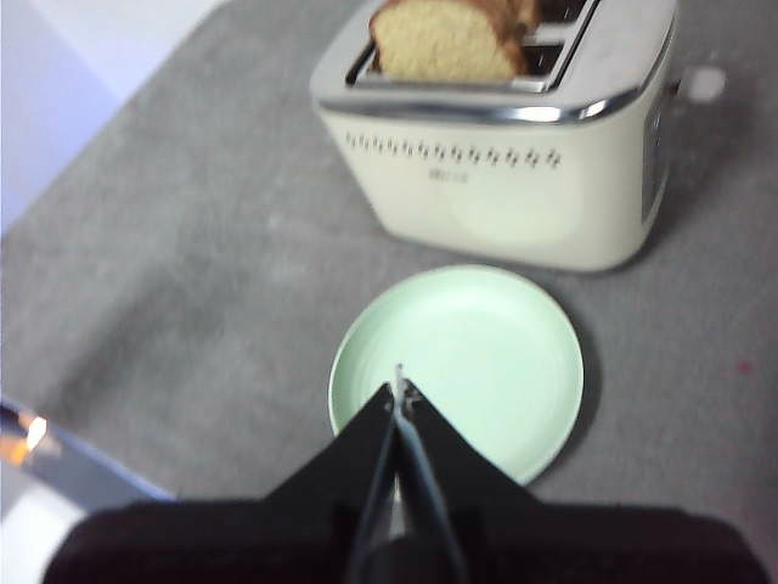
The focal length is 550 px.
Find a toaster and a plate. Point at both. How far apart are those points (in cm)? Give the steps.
Toaster: pixel (511, 184), depth ~ 37.5 cm
Plate: pixel (468, 354), depth ~ 44.8 cm
Gap across the image ~ 12.7 cm
Depth gap = 44.8 - 37.5 = 7.3 cm
Straight-line distance = sqrt(gap across the image**2 + depth gap**2) = sqrt(12.7**2 + 7.3**2) = 14.6 cm
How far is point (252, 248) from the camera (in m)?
0.601
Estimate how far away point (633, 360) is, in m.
0.405
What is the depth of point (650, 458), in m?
0.367
